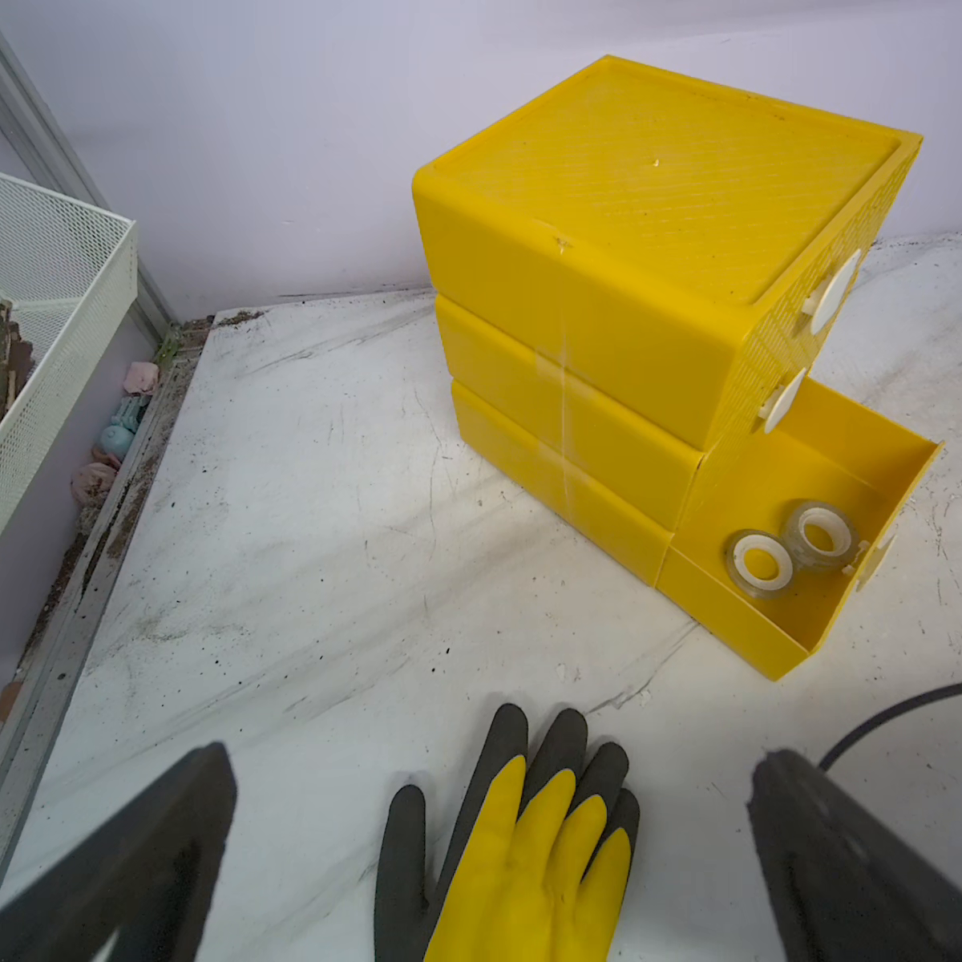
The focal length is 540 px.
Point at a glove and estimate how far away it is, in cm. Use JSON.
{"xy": [524, 899], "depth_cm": 27.8}
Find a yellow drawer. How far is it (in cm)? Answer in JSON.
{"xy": [642, 225], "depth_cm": 26.1}
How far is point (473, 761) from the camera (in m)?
0.338
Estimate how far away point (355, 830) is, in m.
0.322
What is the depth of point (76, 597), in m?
0.454
